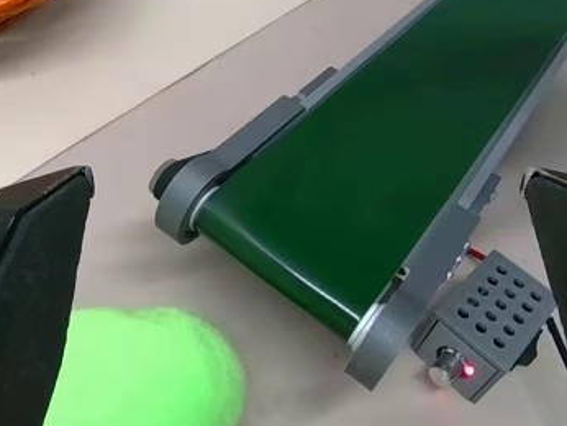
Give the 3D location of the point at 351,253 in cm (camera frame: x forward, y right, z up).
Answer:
(25.9, 2.6, -1.5)

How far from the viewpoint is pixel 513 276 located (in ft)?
1.04

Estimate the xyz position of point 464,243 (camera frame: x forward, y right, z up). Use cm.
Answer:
(27.4, 7.5, -1.2)

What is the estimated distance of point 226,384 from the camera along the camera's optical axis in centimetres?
24.8

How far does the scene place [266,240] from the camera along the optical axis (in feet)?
0.84

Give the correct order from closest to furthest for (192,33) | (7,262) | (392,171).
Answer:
(7,262)
(392,171)
(192,33)

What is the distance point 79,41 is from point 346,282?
10.39 inches

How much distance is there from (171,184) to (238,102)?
154mm

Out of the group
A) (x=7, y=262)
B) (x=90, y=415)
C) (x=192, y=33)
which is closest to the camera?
(x=7, y=262)

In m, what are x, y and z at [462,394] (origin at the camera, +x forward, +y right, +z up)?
(0.302, 0.080, -0.080)

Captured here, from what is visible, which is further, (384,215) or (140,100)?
(140,100)

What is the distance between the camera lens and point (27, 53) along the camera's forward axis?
0.39 metres

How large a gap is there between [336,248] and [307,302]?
26 millimetres

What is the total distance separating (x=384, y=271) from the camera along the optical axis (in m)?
0.26

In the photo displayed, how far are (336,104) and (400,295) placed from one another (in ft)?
0.35

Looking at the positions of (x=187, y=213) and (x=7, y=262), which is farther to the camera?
(x=187, y=213)

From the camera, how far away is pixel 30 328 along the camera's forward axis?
2.93 inches

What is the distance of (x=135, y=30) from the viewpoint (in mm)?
431

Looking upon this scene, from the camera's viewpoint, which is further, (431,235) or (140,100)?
(140,100)

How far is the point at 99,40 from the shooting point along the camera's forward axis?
0.42m

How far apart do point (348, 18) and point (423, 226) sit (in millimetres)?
271

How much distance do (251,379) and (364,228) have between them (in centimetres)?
8.2

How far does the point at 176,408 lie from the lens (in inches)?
8.98
